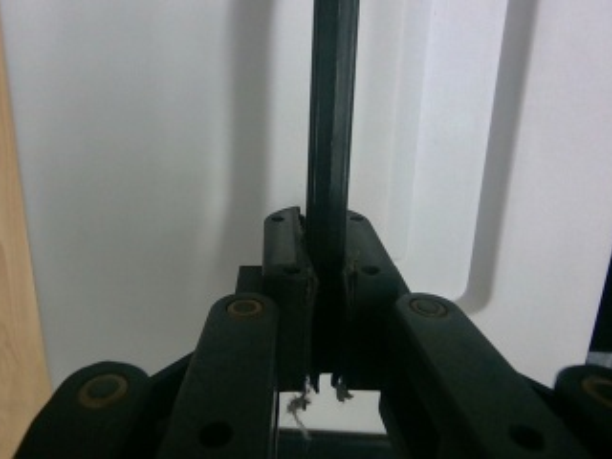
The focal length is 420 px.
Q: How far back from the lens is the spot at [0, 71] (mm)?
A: Looks like 287 mm.
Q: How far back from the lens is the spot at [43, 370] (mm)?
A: Looks like 356 mm.
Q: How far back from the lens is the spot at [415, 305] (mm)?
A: Looks like 77 mm.
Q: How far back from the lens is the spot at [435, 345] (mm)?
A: Looks like 67 mm.
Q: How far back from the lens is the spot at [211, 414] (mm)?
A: Looks like 52 mm.
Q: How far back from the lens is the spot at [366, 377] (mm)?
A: Looks like 84 mm.
